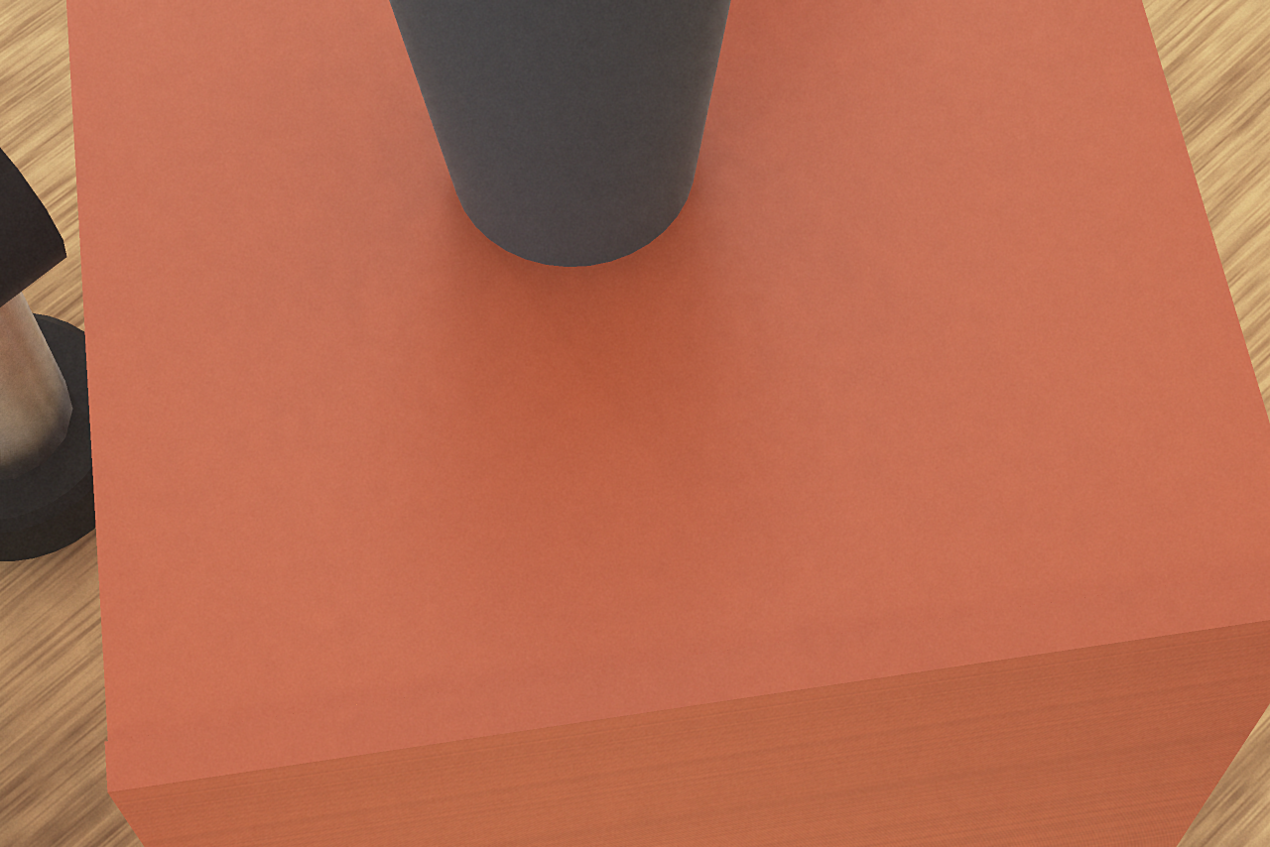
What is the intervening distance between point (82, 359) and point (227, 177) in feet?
1.57

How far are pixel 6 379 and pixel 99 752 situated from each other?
0.494ft

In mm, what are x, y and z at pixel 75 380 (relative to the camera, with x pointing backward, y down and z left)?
(-955, -17, 222)

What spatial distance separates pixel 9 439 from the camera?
2.991 feet

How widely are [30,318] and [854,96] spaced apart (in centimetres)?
46.9

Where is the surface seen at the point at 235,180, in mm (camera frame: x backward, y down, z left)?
(-501, -51, 83)

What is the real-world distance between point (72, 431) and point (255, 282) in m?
0.48

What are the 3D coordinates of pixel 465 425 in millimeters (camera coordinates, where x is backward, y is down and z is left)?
(-474, 0, 33)

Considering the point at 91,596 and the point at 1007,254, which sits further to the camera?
the point at 91,596

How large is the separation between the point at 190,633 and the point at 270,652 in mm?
16

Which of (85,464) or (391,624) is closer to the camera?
(391,624)

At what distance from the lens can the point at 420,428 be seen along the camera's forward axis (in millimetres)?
474

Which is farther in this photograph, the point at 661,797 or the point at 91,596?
the point at 91,596

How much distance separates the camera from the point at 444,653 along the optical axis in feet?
1.49

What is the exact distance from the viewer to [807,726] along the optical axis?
0.47m

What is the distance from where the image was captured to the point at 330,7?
1.706ft

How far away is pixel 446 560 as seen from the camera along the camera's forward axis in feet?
1.51

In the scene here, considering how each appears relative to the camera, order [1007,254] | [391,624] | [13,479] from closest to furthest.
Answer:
1. [391,624]
2. [1007,254]
3. [13,479]

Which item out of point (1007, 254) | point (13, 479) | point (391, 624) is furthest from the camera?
point (13, 479)

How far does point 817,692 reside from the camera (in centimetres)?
45.1

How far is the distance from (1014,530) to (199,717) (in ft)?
0.52

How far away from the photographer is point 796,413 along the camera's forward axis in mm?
475

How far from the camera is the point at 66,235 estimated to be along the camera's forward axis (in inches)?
40.39
